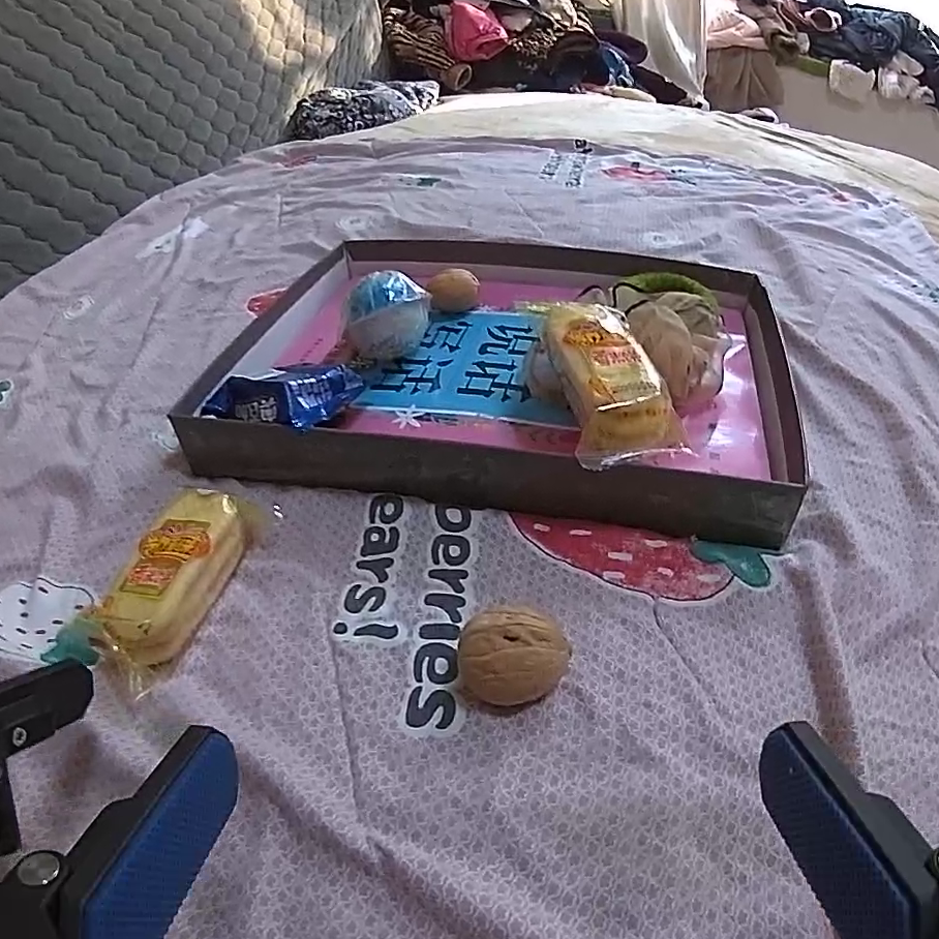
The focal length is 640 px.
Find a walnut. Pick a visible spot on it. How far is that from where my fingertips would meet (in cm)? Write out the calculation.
Where the fingertips would meet: pixel (508, 722), depth ≈ 12.9 cm
Walnut: pixel (514, 654), depth ≈ 19.1 cm
Ahead = object depth − fingertip depth = 19.1 − 12.9 = 6.2 cm
Right of the fingertips ≈ 0.2 cm
Down from the fingertips ≈ -0.4 cm
Straight-line distance = √(ahead² + right² + down²) = √(6.2² + 0.2² + (-0.4)²) = 6.2 cm
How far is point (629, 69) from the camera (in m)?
1.57
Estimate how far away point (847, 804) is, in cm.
8.3
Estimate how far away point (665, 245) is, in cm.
46.7
